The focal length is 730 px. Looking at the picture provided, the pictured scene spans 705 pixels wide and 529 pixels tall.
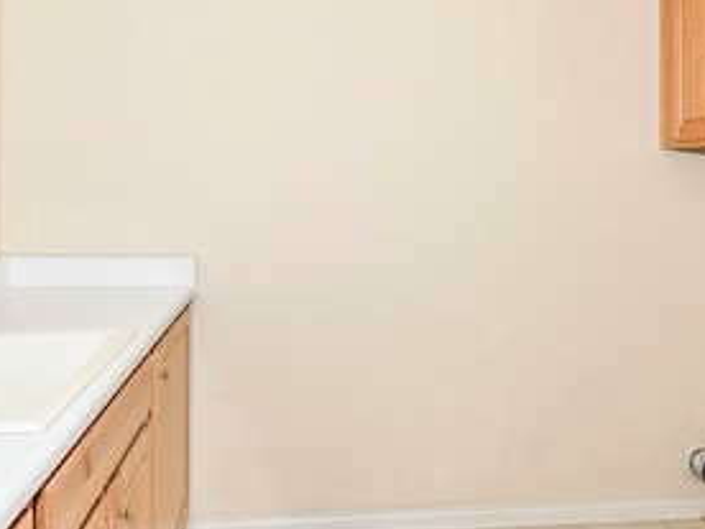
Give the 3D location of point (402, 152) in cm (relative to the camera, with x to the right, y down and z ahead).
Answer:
(17, -40, 252)

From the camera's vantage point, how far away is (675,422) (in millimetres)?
2760

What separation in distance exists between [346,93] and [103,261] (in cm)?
100

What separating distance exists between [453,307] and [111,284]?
1180 millimetres

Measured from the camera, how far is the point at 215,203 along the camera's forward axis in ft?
8.16

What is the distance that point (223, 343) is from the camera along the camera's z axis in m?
2.56

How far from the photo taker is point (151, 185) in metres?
2.46

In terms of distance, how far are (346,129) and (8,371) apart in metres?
1.30

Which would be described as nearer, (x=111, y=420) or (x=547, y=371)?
(x=111, y=420)

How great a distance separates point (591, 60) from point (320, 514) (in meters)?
1.87

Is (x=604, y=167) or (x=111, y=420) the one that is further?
(x=604, y=167)

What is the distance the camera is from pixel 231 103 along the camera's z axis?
2441mm

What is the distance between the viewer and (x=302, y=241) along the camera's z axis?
2.53 meters

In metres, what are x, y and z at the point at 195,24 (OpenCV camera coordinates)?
(-0.54, -0.82, 2.39)

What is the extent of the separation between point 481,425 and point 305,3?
1609 millimetres

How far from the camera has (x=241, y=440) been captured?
2.61 meters

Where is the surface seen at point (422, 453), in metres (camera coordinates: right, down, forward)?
(0.25, 0.65, 2.67)

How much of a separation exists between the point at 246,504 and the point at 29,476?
5.64 ft

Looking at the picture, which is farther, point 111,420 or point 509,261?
point 509,261

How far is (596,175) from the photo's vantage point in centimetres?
261

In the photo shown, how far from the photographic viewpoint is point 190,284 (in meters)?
2.48
